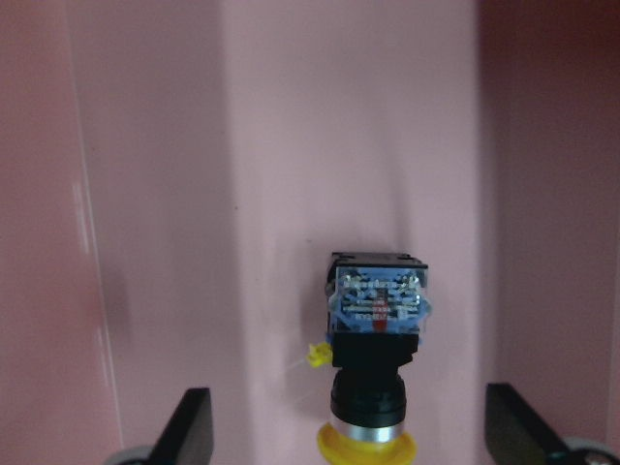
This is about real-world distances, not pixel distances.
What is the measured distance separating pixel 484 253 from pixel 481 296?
0.060ft

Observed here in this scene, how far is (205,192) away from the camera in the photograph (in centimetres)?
17.7

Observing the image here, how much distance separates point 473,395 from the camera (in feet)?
0.634

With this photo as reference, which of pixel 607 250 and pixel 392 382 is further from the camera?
pixel 607 250

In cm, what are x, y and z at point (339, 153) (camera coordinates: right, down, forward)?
(1.1, -3.2, 17.6)

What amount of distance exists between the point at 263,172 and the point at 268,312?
2.24 inches

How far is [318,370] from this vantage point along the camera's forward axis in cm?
19.0

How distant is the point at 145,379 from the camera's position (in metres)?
0.188

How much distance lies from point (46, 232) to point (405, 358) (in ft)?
0.440

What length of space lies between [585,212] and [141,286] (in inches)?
7.17

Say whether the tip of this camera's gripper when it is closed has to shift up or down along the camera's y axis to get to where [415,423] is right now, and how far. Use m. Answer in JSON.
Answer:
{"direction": "down", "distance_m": 0.024}

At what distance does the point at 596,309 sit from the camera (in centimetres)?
18.8

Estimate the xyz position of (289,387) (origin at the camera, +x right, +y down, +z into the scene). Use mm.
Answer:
(-9, 65, 191)

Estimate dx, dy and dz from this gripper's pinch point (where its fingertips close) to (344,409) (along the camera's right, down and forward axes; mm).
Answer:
(0, 6, 3)

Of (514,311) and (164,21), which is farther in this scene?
(514,311)

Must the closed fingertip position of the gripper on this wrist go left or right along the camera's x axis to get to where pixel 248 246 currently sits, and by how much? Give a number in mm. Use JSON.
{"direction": "left", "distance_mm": 37}

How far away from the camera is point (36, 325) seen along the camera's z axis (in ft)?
0.490

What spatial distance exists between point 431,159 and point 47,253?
0.146m

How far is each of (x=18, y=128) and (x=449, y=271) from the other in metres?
0.165

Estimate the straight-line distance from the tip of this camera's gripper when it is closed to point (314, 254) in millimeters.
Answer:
55

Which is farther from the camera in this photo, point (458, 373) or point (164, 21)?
point (458, 373)

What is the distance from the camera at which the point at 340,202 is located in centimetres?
17.9

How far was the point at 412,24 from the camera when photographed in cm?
17.0

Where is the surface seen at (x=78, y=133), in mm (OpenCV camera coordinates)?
(-89, -39, 172)

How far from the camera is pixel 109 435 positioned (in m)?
0.188
